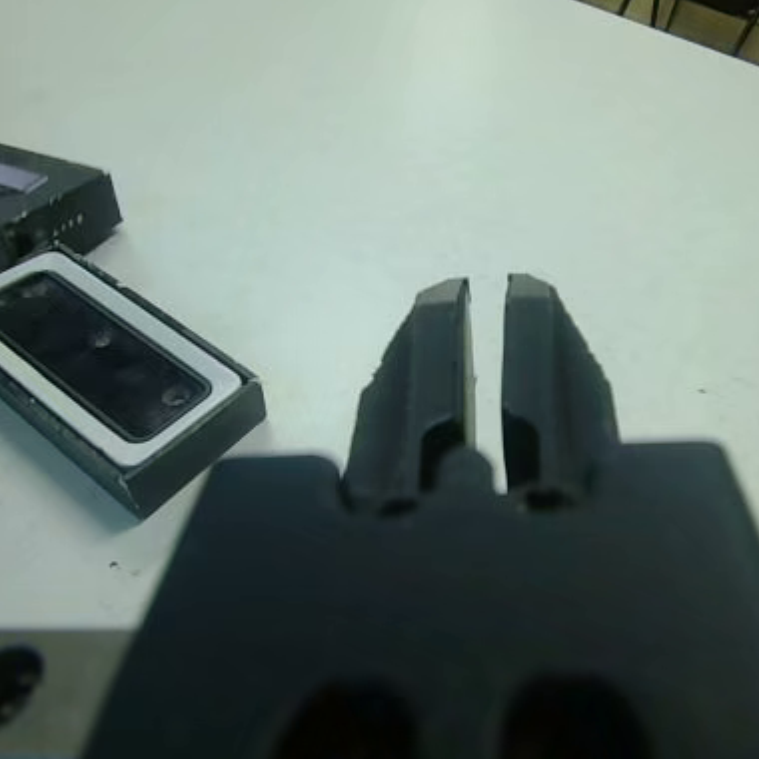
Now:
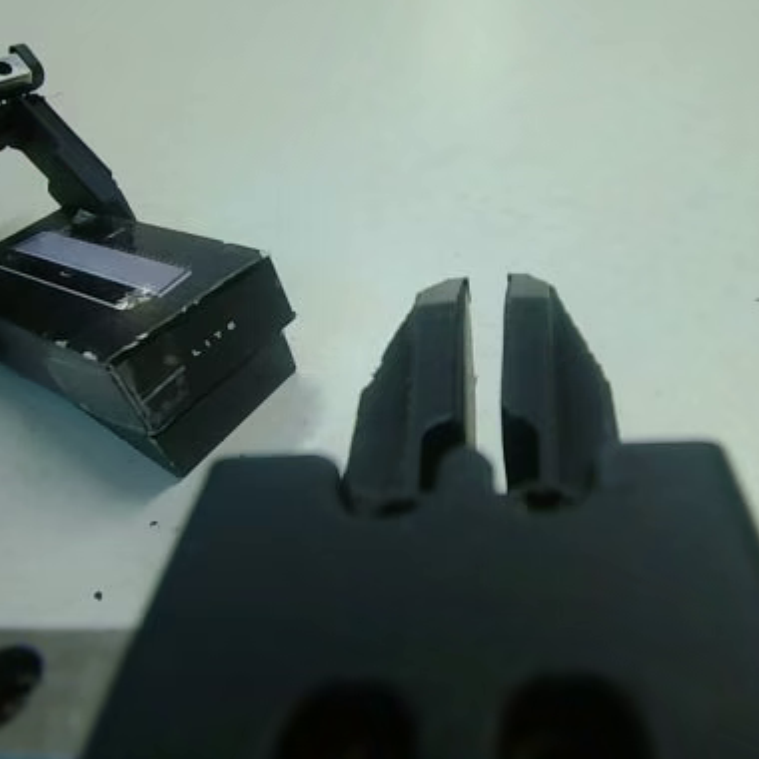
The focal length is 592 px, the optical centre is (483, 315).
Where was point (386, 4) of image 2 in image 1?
[380, 47]
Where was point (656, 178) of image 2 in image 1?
[618, 260]
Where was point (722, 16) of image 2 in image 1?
[690, 108]
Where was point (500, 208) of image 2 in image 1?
[474, 272]
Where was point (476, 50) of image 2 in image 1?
[463, 108]
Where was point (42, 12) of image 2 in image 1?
[28, 0]
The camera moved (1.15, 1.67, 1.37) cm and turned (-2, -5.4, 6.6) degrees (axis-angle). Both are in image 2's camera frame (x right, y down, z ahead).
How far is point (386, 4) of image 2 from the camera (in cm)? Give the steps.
Match in image 1: (380, 47)
Lens distortion: small
Without the rotation = (380, 47) rotated by (2, 5.4, -6.6) degrees = (404, 36)
Shift in y = 36 - 4 = 32 px
Pixels from centre = 36 - 315 = -279 px
Depth = (focal length * move down - pixels from centre * move ahead) / shift = (592 * 1.67 - (-279) * 1.37) / 32 = (988.64 - (-382.23)) / 32 = 1370.87 / 32 = 42.8 cm
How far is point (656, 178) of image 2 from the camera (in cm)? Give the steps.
Match in image 1: (618, 260)
Lens distortion: small
Without the rotation = (618, 260) rotated by (2, 5.4, -6.6) degrees = (670, 218)
Shift in y = 218 - 178 = 40 px
Pixels from centre = 218 - 315 = -97 px
Depth = (focal length * move down - pixels from centre * move ahead) / shift = (592 * 1.67 - (-97) * 1.37) / 40 = (988.64 - (-132.89)) / 40 = 1121.53 / 40 = 28.0 cm
